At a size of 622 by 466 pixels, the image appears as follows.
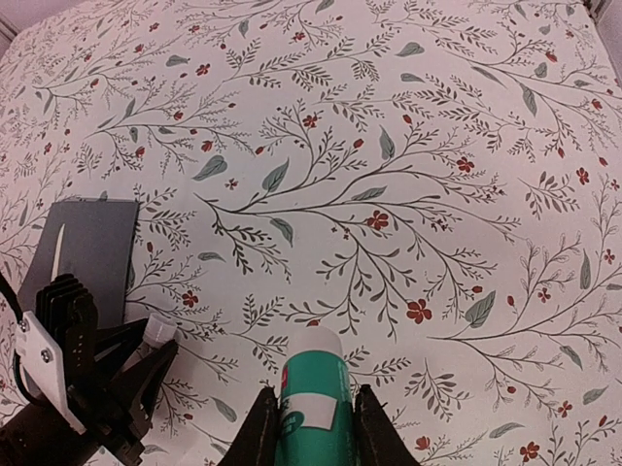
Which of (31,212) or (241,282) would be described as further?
(31,212)

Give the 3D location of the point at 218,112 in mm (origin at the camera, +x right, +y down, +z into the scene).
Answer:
(-90, -114, 296)

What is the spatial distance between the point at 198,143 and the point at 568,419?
41.4 centimetres

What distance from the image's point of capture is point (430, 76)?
10.97 inches

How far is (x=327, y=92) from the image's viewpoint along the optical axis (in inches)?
11.26

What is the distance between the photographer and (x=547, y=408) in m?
0.20

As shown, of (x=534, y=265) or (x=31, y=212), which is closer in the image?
(x=534, y=265)

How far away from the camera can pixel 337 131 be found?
0.900 feet

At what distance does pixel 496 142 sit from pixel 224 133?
0.25m

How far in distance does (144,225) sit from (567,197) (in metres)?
0.38

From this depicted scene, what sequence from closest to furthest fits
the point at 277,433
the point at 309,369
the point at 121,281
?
the point at 277,433, the point at 309,369, the point at 121,281

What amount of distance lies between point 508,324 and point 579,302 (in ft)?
0.25

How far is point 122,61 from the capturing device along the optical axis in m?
0.34

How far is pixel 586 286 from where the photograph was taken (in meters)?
0.21

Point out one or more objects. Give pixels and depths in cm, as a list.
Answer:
- teal-and-white tube (312, 388): 8.7 cm

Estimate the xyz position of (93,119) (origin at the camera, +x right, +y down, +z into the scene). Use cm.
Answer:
(-26.1, -13.3, 32.2)

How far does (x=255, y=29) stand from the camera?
32.0 cm

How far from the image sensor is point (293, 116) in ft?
0.93
